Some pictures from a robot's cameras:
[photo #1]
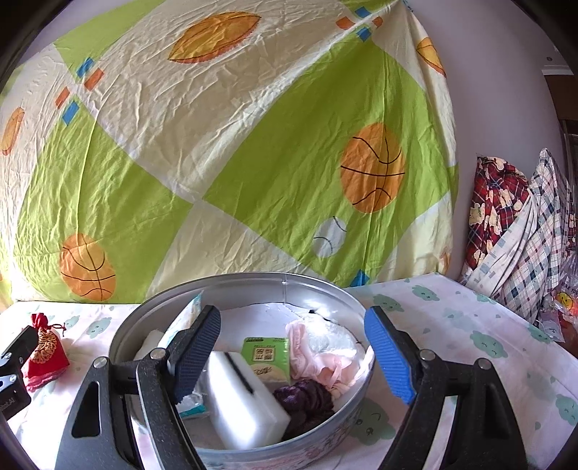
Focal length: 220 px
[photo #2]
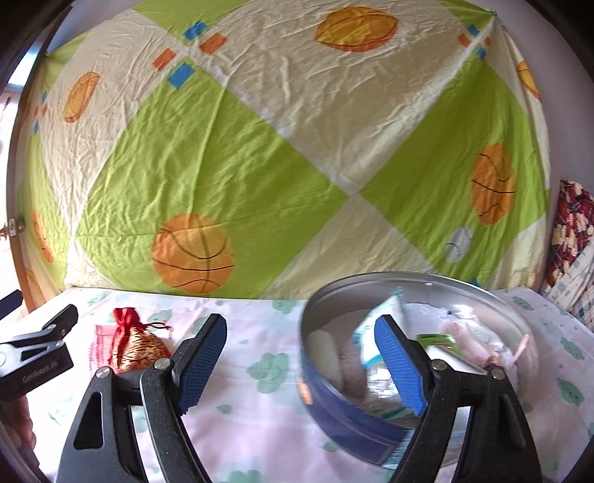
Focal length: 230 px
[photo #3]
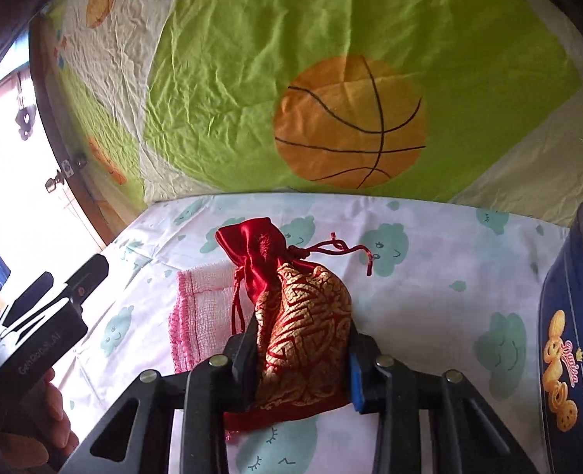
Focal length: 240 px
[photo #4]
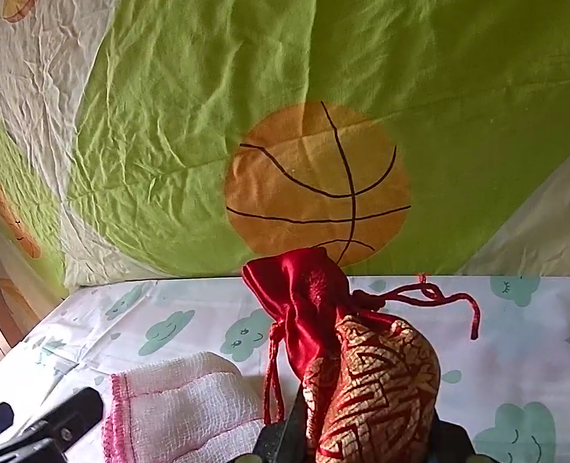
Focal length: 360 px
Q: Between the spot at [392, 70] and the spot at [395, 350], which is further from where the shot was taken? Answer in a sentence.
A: Depth comparison of the spot at [395, 350] and the spot at [392, 70]: the farther is the spot at [392, 70].
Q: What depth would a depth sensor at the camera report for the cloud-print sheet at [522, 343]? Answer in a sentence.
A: The camera is separated from the cloud-print sheet at [522, 343] by 7 in.
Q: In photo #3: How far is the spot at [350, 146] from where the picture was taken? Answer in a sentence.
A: From where the picture was taken, the spot at [350, 146] is about 8 in away.
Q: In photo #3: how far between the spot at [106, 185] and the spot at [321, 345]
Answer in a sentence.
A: The segment joining the spot at [106, 185] and the spot at [321, 345] has a length of 31 in.
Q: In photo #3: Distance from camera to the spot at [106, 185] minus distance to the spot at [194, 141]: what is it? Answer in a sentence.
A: Seen from the camera, the spot at [106, 185] lies further off than the spot at [194, 141] by about 11 in.
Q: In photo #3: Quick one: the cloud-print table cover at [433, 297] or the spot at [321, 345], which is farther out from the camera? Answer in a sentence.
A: Seen from the camera, of the spot at [321, 345] and the cloud-print table cover at [433, 297] the further one is the cloud-print table cover at [433, 297].
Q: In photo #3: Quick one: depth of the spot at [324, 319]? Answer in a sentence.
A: The distance from the camera to the spot at [324, 319] is 4 in.
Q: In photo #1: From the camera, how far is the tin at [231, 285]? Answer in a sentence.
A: The depth of the tin at [231, 285] is 13 in.
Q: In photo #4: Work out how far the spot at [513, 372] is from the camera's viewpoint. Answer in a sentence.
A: The z-distance from the camera to the spot at [513, 372] is 7 in.
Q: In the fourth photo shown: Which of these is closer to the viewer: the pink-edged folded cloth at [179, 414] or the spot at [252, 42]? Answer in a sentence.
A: When the pink-edged folded cloth at [179, 414] and the spot at [252, 42] are compared by distance to the camera, the closer is the pink-edged folded cloth at [179, 414].
